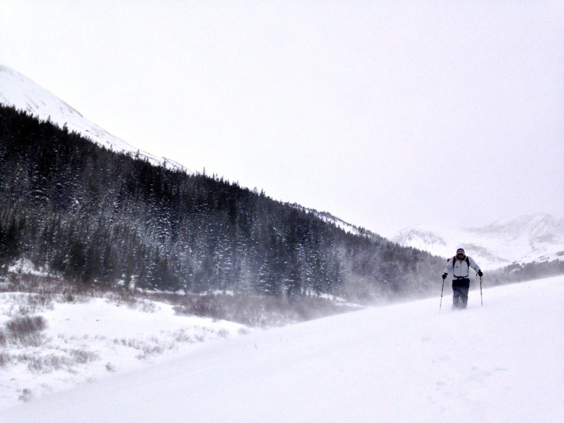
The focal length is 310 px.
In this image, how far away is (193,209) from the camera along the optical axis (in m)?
62.6

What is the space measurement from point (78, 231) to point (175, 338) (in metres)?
34.8

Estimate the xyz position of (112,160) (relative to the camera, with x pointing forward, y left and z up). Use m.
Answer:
(63.88, 35.40, 10.73)

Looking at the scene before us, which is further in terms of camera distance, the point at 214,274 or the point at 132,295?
the point at 214,274

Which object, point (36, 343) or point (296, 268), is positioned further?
point (296, 268)

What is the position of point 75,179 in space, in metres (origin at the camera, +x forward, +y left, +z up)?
(51.56, 34.90, 5.33)

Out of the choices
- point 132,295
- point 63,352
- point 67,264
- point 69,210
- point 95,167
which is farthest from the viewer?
point 95,167

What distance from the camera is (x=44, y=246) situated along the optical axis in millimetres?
34969

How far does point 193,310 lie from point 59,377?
503 inches

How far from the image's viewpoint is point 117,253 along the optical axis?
41625mm

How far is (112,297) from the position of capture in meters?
20.8

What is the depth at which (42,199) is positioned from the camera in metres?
45.4

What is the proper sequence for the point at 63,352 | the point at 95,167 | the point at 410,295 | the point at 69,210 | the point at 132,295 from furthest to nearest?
the point at 410,295 > the point at 95,167 > the point at 69,210 > the point at 132,295 > the point at 63,352

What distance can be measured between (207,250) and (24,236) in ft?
87.7

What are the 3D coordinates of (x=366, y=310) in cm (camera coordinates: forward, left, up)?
(1479, -410, -479)

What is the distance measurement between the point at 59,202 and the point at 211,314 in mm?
39993

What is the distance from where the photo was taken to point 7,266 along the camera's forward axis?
26.0 meters

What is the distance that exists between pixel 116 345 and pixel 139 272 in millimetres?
33270

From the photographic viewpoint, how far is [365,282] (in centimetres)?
7800

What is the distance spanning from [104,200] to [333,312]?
4361cm

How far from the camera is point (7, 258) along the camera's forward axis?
26719mm

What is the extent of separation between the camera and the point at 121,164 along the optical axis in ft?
211

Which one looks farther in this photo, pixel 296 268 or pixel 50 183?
pixel 296 268
